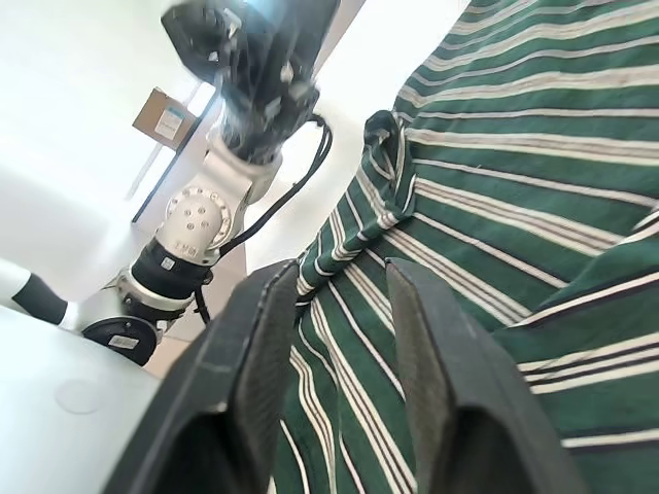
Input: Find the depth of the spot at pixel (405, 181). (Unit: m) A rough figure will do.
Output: 0.22 metres
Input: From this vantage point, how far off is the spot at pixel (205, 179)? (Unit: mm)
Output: 274 millimetres
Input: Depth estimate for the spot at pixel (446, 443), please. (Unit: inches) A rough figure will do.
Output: 2 inches
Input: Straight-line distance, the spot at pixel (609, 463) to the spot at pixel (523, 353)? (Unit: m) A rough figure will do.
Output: 0.04 metres
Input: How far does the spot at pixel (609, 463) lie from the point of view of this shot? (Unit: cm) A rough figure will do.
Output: 8 centimetres
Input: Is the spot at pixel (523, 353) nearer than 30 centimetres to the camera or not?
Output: yep
